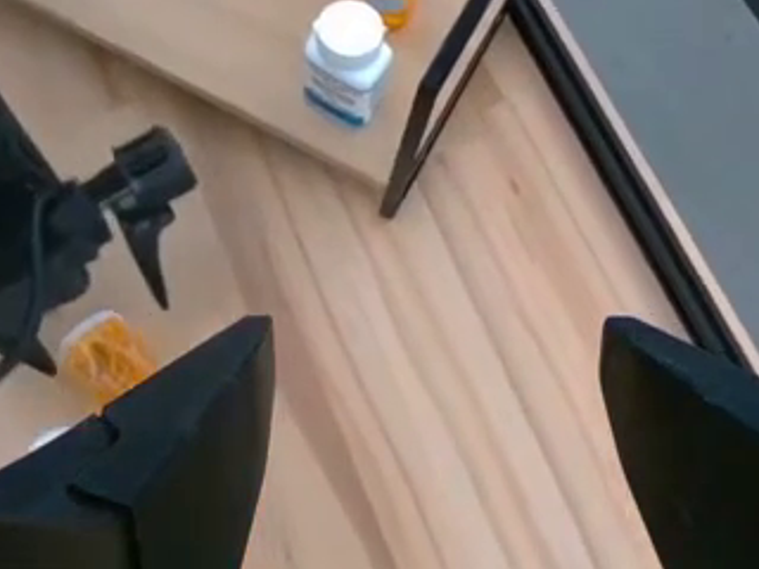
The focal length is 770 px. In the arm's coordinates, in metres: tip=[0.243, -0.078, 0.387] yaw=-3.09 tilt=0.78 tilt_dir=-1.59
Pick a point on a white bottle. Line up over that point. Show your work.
White bottle: pixel (349, 55)
Going straight down, the gripper lands at: (343, 505)
Error right in the picture ≈ -0.004 m
Error up in the picture ≈ 0.236 m
Picture right, in the arm's axes = (cos(yaw), sin(yaw)) = (cos(-3.09), sin(-3.09)) = (-0.999, -0.052)
Picture up, in the arm's axes = (-sin(yaw), cos(yaw)) = (0.052, -0.999)
Move = error right × picture right + error up × picture up = -0.004 × (-0.999, -0.052) + 0.236 × (0.052, -0.999) = (0.016, -0.236) m
New position = tip + move = (0.243, -0.078) + (0.016, -0.236) = (0.259, -0.314) m
Distance to move = √(0.016² + (-0.236)²) = 0.237 m
Lined up before the move (within 0.02 m)? 0.237 ≥ 0.02, so no
